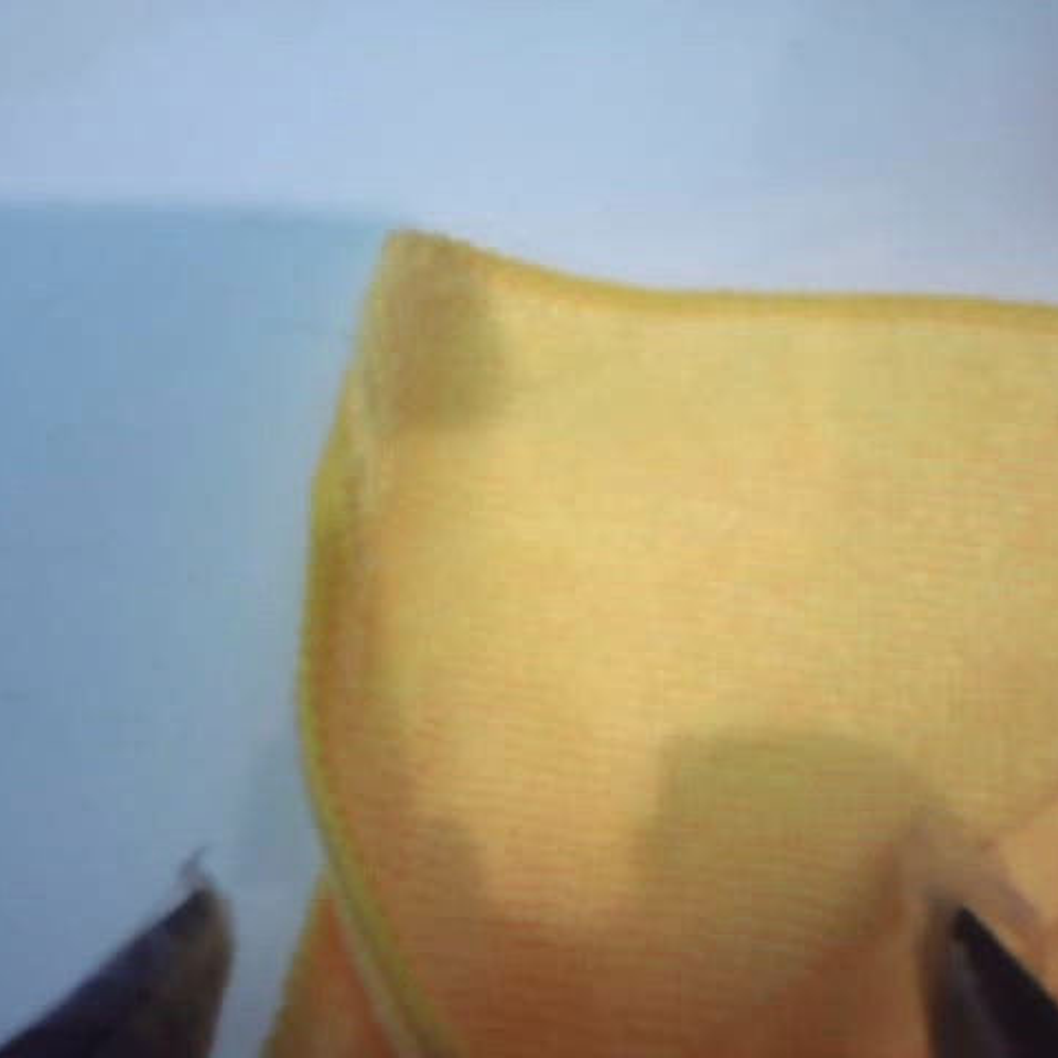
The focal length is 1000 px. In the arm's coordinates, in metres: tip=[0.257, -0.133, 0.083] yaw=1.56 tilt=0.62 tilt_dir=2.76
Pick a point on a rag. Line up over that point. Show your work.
Rag: at (825, 618)
Where the gripper would land: (529, 855)
Offset right in the image ≈ 0.038 m
Offset up in the image ≈ 0.029 m
Image right, in the arm's axes = (cos(yaw), sin(yaw)) = (cos(1.56), sin(1.56)) = (0.011, 1.000)
Image up, in the arm's axes = (-sin(yaw), cos(yaw)) = (-1.000, 0.011)
Move = offset right * image right + offset up * image up = 0.038 * (0.011, 1.000) + 0.029 * (-1.000, 0.011) = (-0.029, 0.038) m
Target = tip + move = (0.257, -0.133) + (-0.029, 0.038) = (0.228, -0.095) m
Length of the move = sqrt((-0.029)^2 + 0.038^2) = 0.048 m
Lined up before moving (within 0.02 m)? 0.048 >= 0.02, so no
